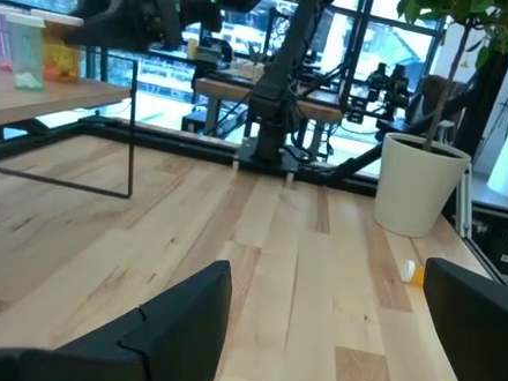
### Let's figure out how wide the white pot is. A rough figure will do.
approximately 106 mm

